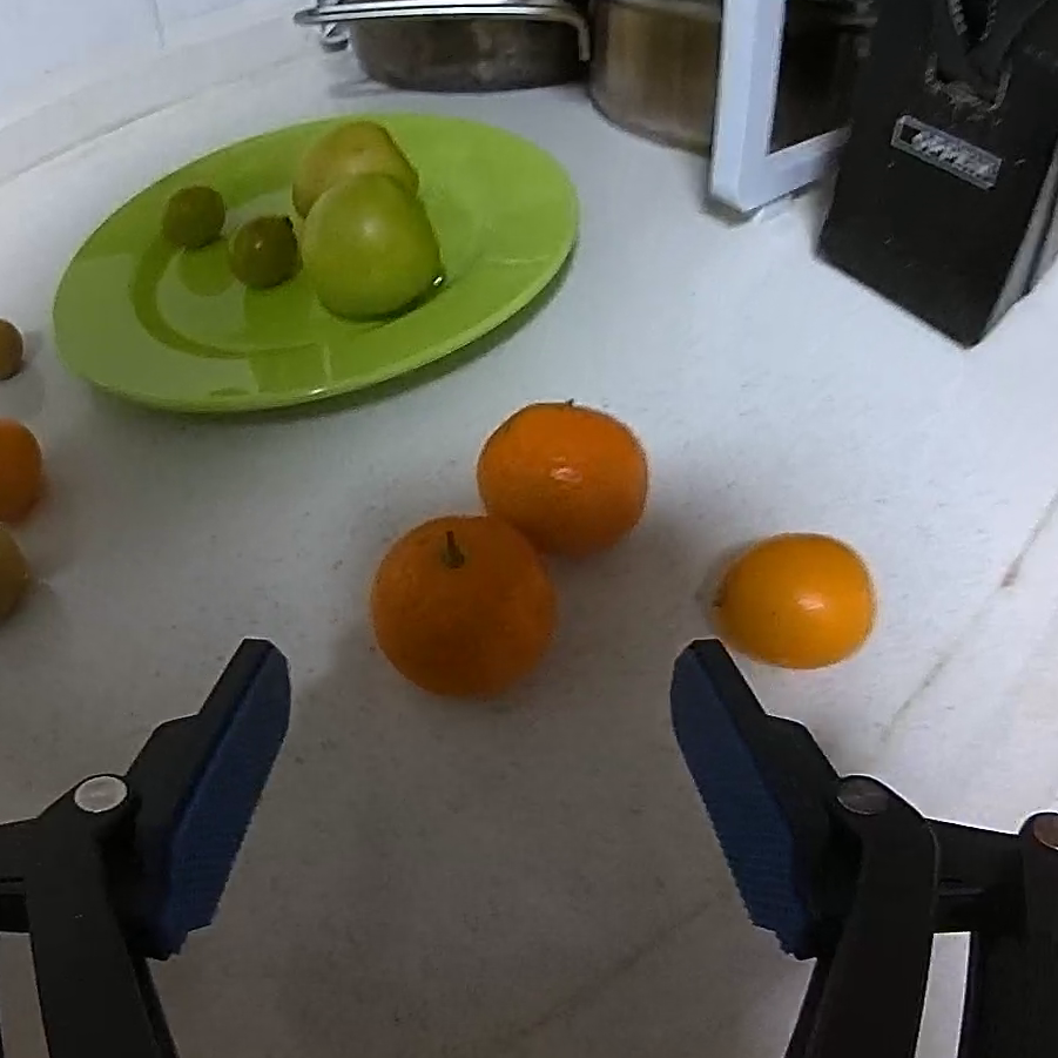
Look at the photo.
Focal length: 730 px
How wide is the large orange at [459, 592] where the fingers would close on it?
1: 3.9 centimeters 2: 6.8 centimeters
1
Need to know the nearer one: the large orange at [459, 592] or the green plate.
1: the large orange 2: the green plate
1
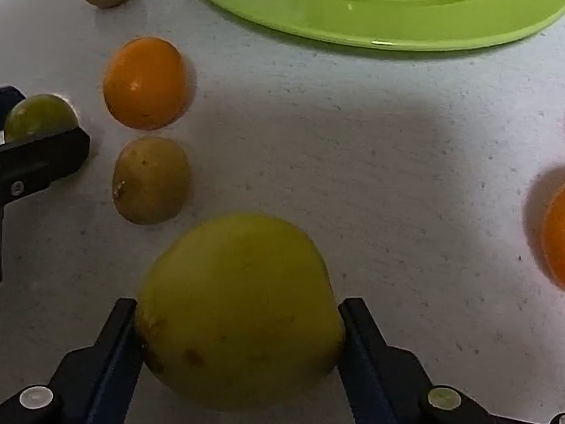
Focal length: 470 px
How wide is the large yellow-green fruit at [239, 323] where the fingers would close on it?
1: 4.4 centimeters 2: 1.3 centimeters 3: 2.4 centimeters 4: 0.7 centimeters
1
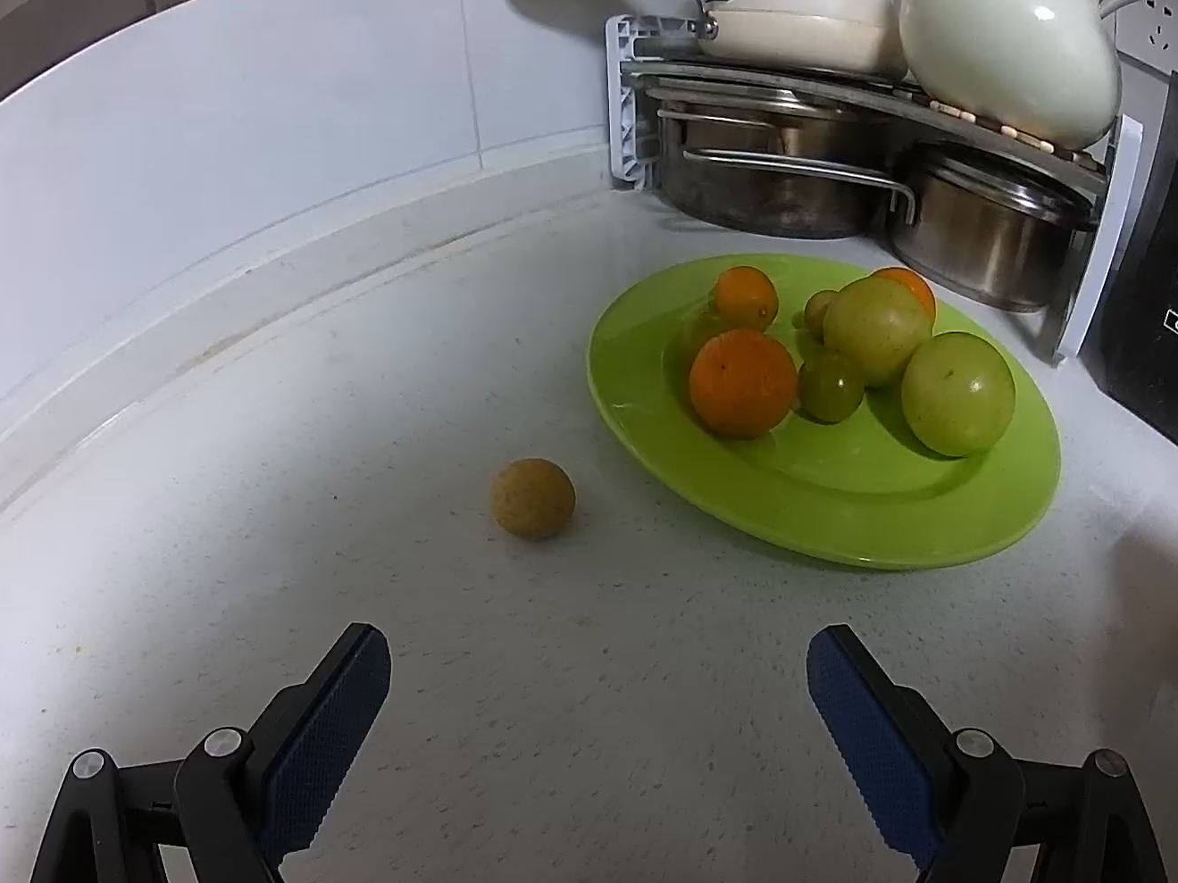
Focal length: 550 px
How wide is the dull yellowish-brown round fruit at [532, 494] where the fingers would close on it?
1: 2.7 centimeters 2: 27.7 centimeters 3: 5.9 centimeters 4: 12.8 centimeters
1
